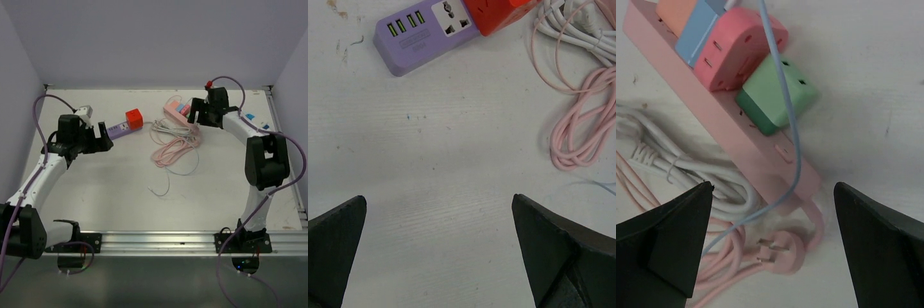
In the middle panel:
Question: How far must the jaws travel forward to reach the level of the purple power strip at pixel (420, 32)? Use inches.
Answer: 6.6

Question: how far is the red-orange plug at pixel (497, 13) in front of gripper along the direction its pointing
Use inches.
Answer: 6.6

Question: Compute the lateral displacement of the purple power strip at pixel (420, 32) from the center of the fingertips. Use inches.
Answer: 0.9 left

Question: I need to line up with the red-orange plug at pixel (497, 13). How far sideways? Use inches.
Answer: 2.0 right

